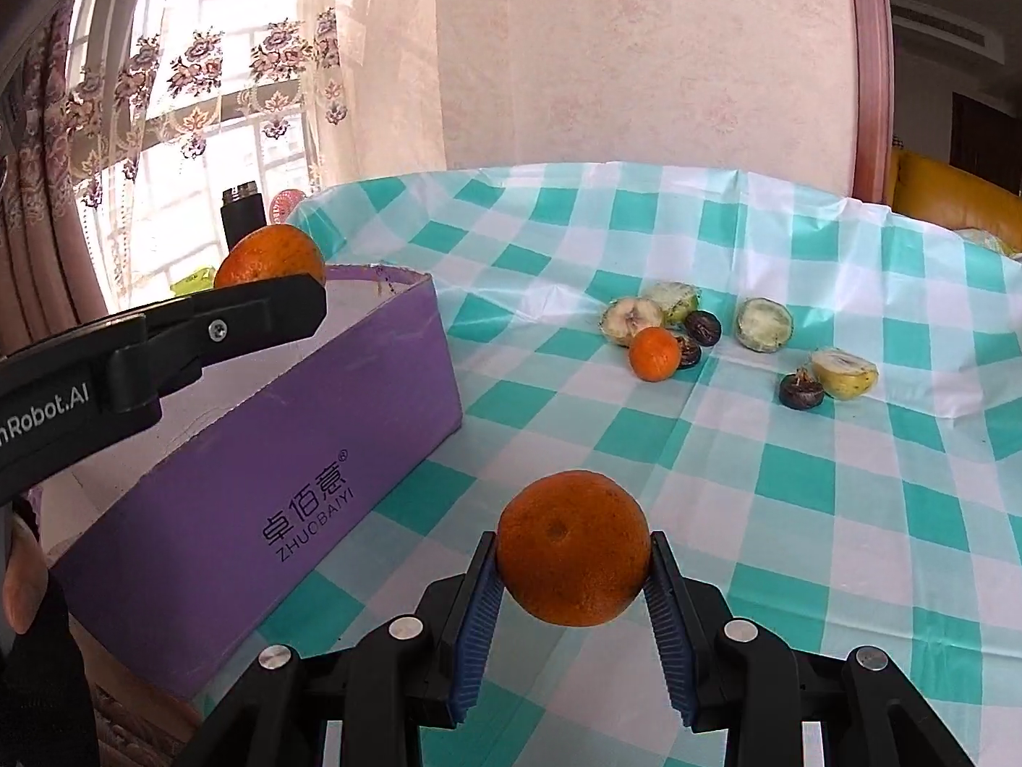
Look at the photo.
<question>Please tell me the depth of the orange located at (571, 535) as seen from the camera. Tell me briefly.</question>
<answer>The orange located at (571, 535) sits about 10.1 centimetres away.</answer>
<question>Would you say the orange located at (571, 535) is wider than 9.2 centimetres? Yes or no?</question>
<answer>No.</answer>
